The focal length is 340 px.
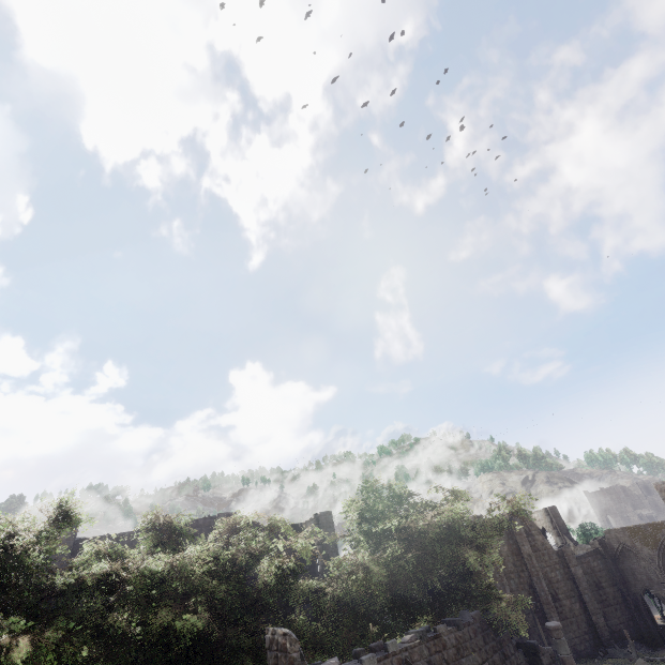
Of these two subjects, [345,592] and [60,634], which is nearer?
[60,634]

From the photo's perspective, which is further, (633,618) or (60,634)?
(633,618)

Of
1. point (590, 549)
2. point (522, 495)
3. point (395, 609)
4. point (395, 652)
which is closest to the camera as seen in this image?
point (395, 652)

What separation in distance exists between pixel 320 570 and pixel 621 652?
1159 inches

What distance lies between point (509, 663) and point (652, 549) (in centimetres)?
3392

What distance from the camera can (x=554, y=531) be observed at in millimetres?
43448

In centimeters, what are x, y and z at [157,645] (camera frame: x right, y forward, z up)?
(-624, 1202, -1122)

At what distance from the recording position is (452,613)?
17.0m

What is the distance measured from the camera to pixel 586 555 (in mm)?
37704

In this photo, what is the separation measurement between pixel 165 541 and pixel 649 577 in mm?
47888

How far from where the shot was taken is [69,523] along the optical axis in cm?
1094

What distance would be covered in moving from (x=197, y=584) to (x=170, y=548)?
11.1ft

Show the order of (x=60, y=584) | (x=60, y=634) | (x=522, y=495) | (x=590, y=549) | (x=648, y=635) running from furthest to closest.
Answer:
(x=590, y=549) > (x=648, y=635) > (x=522, y=495) > (x=60, y=584) > (x=60, y=634)

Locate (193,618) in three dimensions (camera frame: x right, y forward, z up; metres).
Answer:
(-4.28, 10.36, -8.83)

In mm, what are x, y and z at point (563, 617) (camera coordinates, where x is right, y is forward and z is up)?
(22762, 33759, -28284)

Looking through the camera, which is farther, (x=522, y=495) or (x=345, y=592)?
(x=522, y=495)

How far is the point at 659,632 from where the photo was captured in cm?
3383

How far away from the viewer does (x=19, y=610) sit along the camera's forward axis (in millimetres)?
9711

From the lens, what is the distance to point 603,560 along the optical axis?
1485 inches

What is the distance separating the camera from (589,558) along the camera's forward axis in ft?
123

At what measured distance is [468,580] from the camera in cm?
1709

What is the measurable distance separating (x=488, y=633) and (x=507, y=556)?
83.9ft

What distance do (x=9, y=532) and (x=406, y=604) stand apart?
1735 cm
